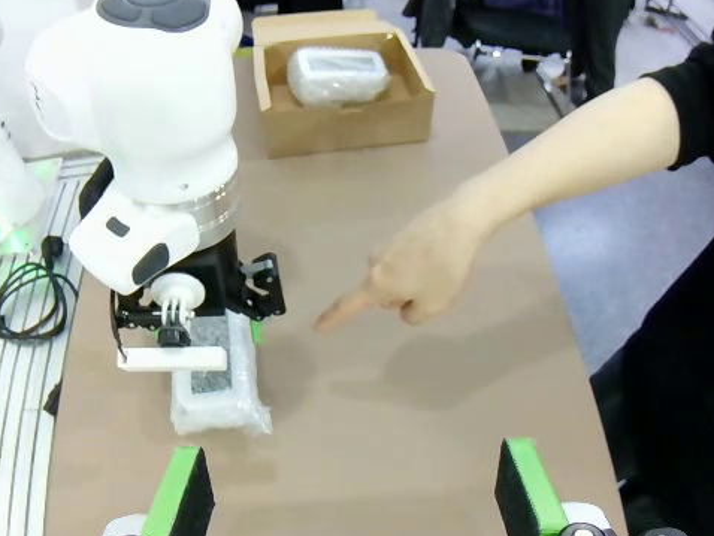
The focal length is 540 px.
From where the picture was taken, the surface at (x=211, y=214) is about 14.4 inches away.
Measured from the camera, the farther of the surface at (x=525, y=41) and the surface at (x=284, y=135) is the surface at (x=525, y=41).
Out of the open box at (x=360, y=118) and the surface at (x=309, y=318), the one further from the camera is the open box at (x=360, y=118).
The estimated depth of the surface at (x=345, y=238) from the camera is 26.8 inches.
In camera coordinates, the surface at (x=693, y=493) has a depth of 20.8 inches.
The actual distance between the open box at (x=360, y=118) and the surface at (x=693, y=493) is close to 25.7 inches.
